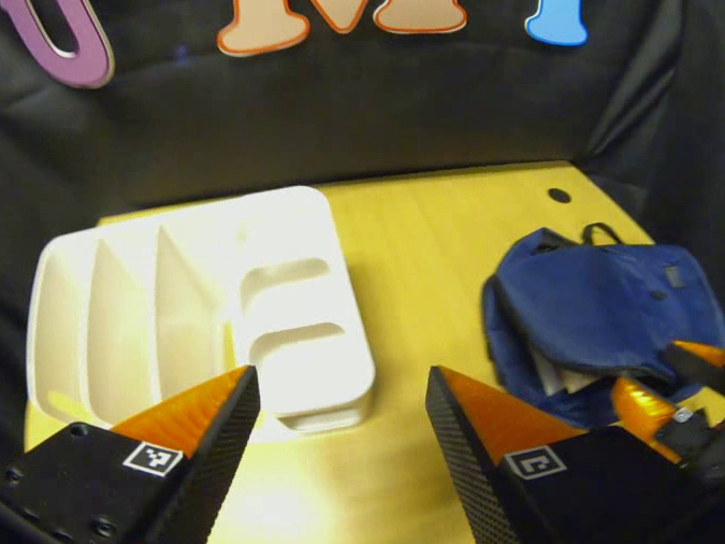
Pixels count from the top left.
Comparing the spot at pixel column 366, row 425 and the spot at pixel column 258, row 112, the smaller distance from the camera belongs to the spot at pixel column 366, row 425.
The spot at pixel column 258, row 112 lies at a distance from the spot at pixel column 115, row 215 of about 39 cm.
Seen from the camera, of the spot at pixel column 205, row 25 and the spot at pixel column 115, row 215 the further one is the spot at pixel column 115, row 215.
